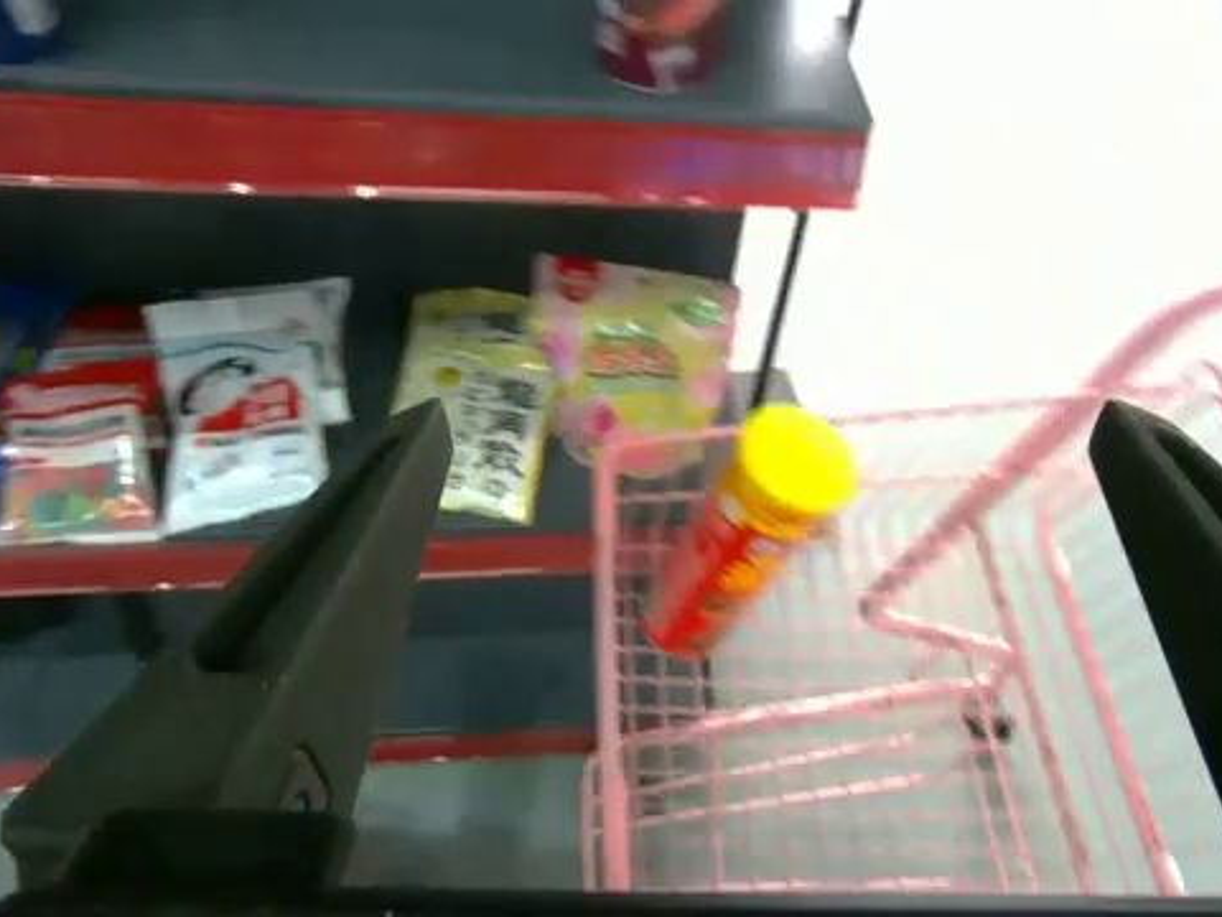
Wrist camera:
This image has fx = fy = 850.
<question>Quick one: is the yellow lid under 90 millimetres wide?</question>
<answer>Yes.</answer>
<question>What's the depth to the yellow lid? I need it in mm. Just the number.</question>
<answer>446</answer>
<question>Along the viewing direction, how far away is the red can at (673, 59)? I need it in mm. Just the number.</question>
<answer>416</answer>
